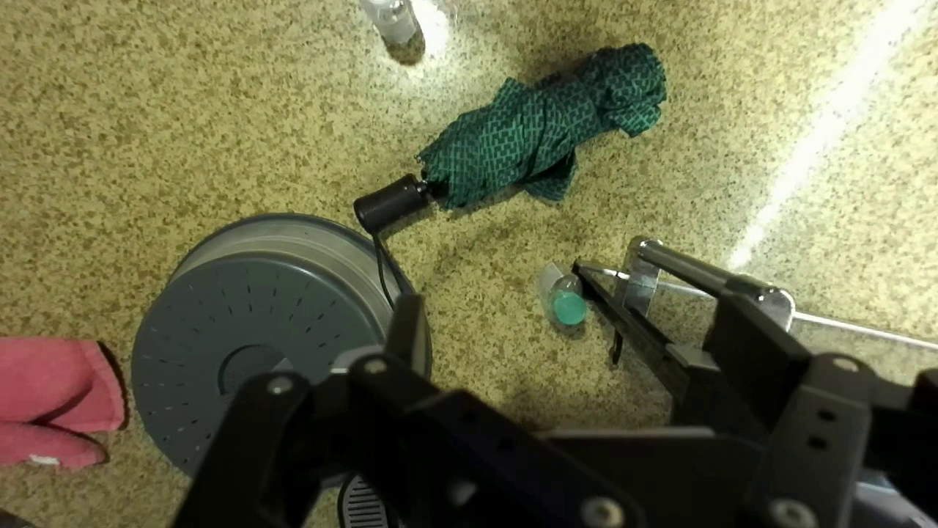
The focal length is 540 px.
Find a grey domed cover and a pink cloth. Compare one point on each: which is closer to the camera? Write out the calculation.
Grey domed cover: at (270, 323), depth ≈ 42.7 cm
Pink cloth: at (50, 399), depth ≈ 50.0 cm
Compare the depths: 42.7 < 50.0
Closer to the camera: grey domed cover
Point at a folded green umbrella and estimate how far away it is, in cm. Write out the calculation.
Pixel: (542, 132)
Edges: (444, 207), (652, 49)
Size in pixels = sqrt((652 - 444)^2 + (207 - 49)^2) = 261 px
Physical size ≈ 20.6 cm
Distance = focal length * physical size / size in pixels = 540 * 20.6 / 261 = 42.6 cm
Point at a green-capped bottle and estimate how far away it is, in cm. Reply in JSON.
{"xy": [568, 306], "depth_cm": 38.6}
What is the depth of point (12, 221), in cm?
50.4
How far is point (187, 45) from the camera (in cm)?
47.6
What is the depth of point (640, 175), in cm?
48.4
